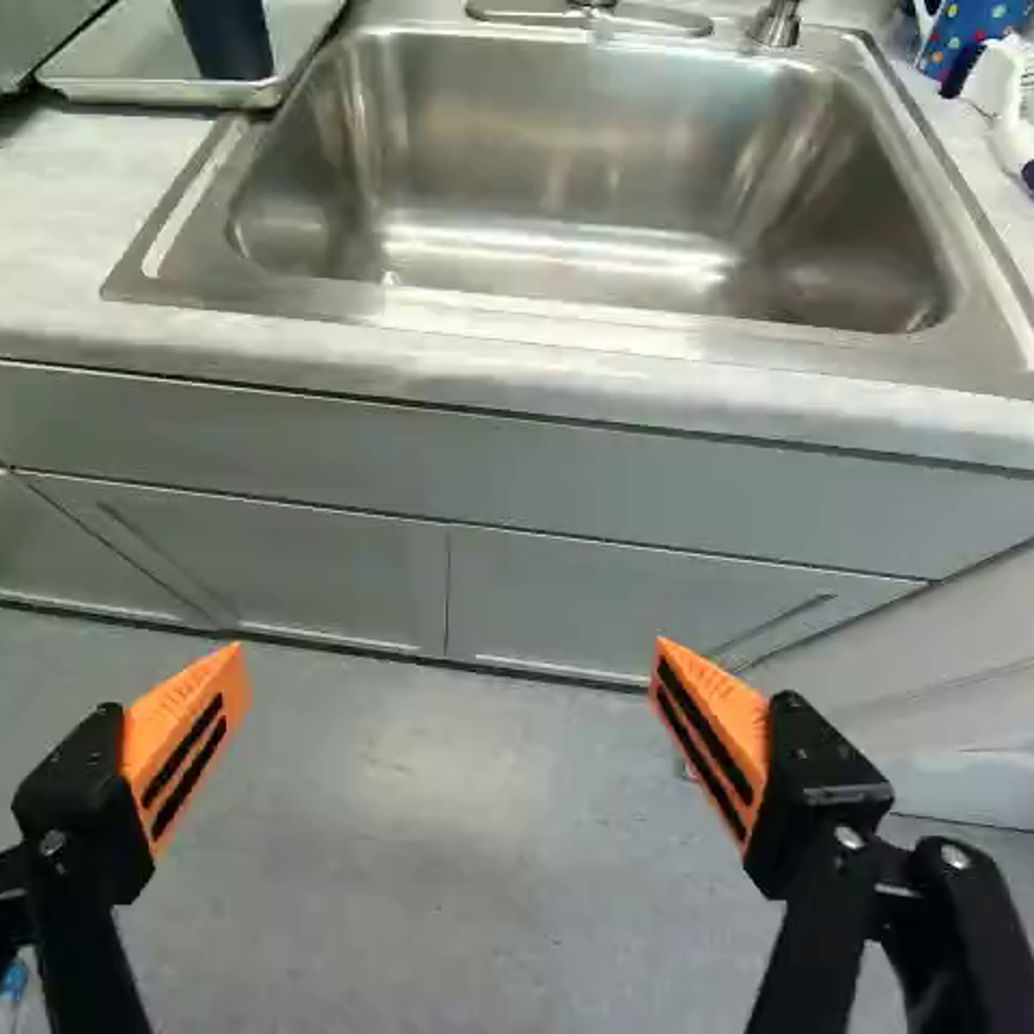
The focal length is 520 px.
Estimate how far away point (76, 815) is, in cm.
10.5
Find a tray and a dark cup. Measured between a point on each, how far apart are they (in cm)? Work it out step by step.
Tray: at (134, 52), depth ~ 51.2 cm
Dark cup: at (227, 35), depth ~ 42.9 cm
Difference in the image plane ~ 14.7 cm
Depth difference = 51.2 - 42.9 = 8.3 cm
Total distance = sqrt(difference in the image plane**2 + depth difference**2) = sqrt(14.7**2 + 8.3**2) = 16.9 cm
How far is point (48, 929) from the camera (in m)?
0.09
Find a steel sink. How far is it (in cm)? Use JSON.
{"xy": [597, 324], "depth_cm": 32.1}
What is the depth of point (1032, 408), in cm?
29.3
